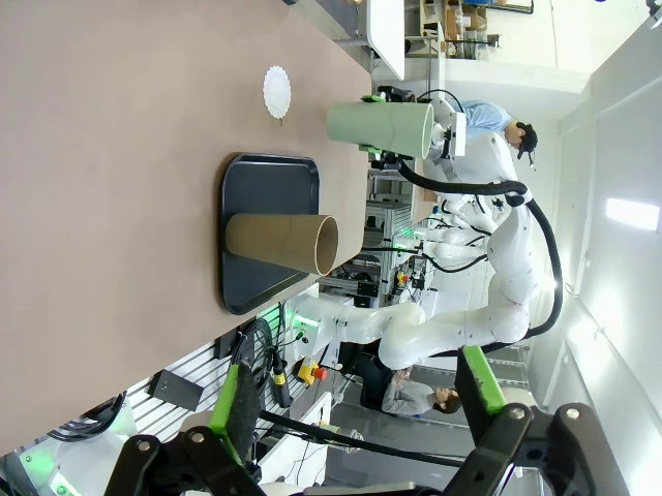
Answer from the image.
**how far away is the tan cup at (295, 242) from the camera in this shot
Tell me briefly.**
Roughly 50.1 centimetres from the viewpoint.

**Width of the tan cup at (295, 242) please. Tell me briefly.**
7.0 centimetres wide.

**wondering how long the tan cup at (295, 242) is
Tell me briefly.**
16.9 centimetres, roughly.

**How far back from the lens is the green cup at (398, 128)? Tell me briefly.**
Roughly 54.1 centimetres from the viewpoint.

